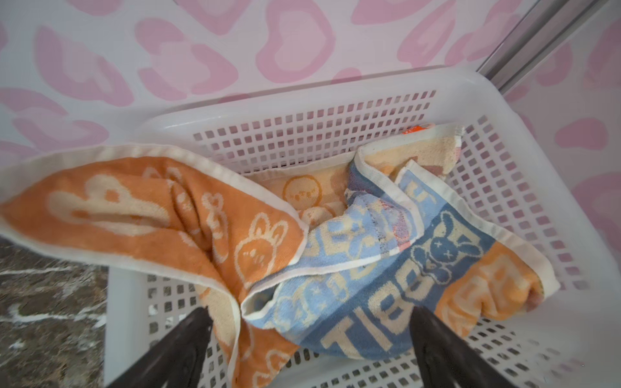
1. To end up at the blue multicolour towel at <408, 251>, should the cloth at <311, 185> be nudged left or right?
right
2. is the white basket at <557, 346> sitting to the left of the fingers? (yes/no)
No
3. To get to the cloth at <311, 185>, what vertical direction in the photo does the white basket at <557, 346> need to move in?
up
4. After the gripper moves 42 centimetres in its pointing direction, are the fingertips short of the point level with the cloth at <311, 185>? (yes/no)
No
